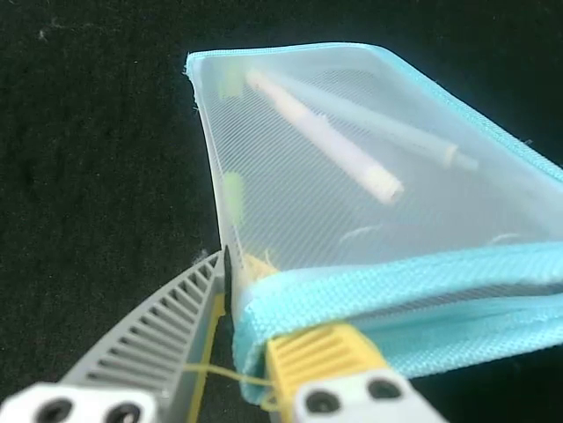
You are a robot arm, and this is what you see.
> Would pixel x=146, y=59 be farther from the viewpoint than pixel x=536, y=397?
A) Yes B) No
A
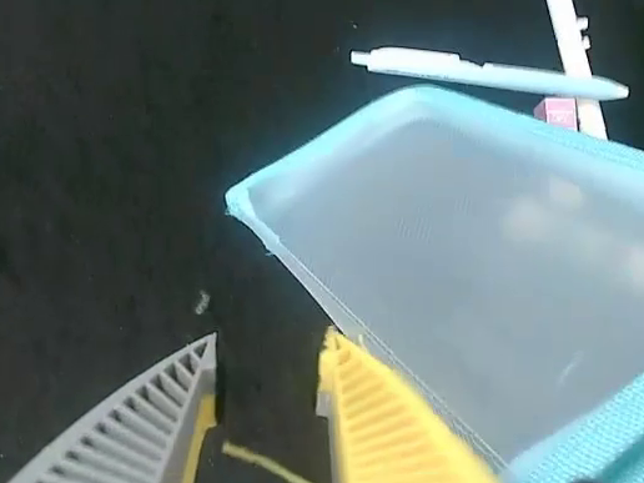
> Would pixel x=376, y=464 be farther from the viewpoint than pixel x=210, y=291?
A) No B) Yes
A
